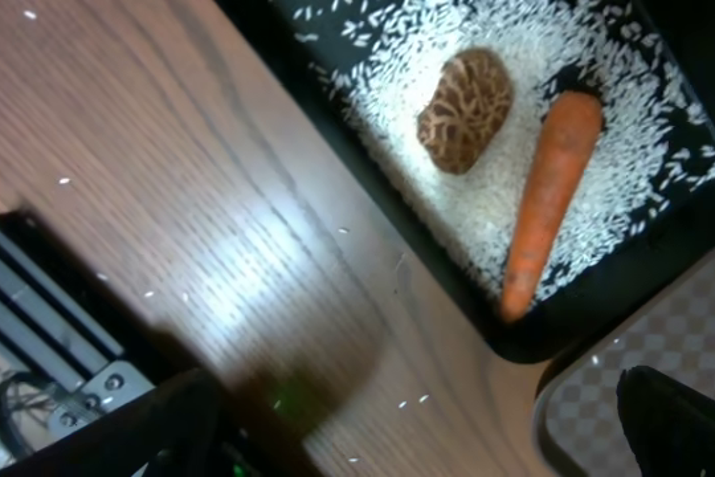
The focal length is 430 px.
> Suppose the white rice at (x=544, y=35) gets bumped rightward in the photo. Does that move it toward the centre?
no
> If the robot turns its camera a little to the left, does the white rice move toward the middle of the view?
no
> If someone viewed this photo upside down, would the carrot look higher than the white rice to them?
yes
